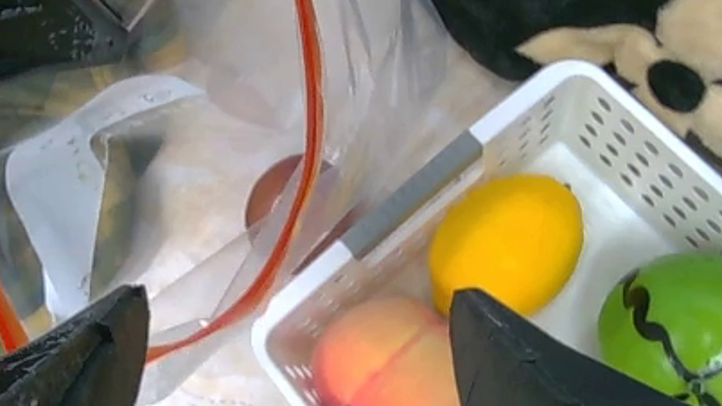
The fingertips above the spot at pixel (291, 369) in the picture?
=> yes
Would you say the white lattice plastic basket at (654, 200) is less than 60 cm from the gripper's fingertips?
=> yes
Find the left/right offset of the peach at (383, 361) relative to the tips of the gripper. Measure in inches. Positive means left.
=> -1.3
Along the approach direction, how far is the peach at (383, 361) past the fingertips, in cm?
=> 6.8
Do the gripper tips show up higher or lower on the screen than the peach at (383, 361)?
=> higher
